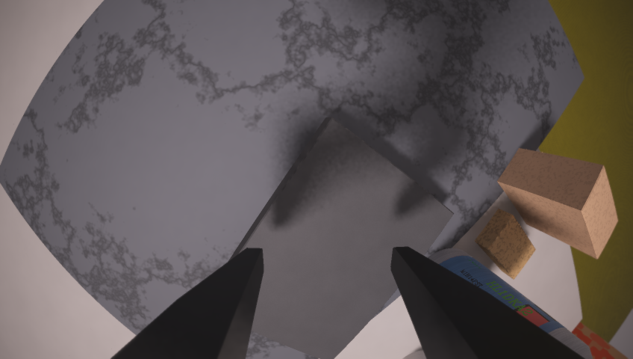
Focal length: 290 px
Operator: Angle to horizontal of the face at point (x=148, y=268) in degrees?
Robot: 0 deg
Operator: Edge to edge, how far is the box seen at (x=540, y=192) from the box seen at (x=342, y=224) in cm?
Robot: 6.0cm
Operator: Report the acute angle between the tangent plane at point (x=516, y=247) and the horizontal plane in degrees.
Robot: 0 deg
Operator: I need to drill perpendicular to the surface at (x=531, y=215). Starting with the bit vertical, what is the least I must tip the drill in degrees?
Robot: 90 deg
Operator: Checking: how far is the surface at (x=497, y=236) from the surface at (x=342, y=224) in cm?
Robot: 13.5cm
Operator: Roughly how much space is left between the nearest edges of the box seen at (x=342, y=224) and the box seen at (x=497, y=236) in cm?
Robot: 5.5cm
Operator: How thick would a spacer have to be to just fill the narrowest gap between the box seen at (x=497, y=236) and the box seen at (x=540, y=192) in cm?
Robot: 1.3cm
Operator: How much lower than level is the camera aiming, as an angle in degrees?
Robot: 76 deg
